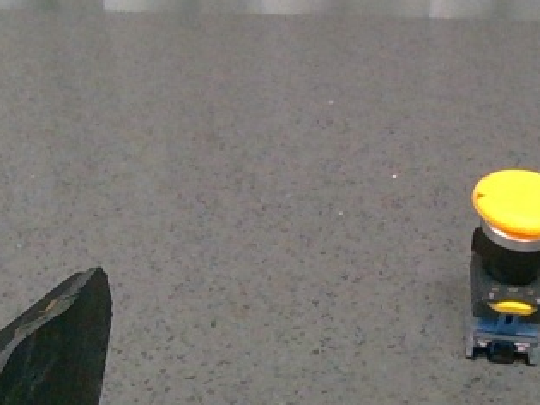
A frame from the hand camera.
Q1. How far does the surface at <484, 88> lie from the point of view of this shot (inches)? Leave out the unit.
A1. 20.1

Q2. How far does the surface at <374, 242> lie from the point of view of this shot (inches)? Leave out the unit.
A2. 14.2

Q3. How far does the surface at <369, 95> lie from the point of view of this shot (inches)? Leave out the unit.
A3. 19.8

